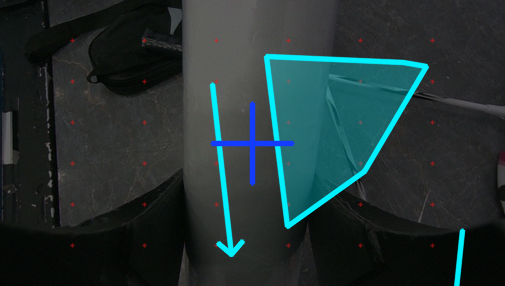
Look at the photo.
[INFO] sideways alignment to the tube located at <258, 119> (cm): right: 0.4
